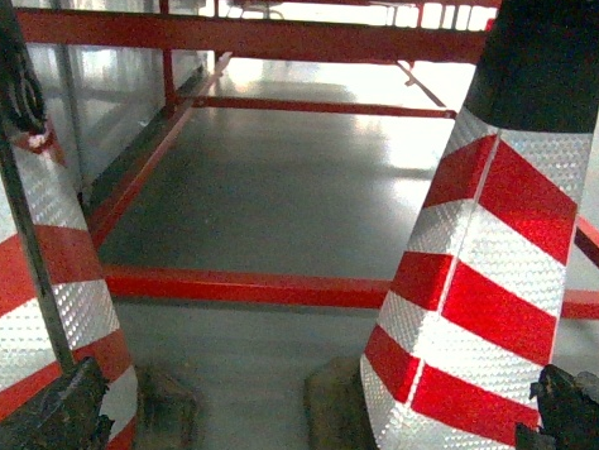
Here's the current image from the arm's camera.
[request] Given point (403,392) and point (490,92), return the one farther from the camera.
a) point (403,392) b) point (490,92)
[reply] a
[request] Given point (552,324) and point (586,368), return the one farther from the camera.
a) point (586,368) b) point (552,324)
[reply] a
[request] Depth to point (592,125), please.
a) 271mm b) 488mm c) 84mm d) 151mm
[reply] b
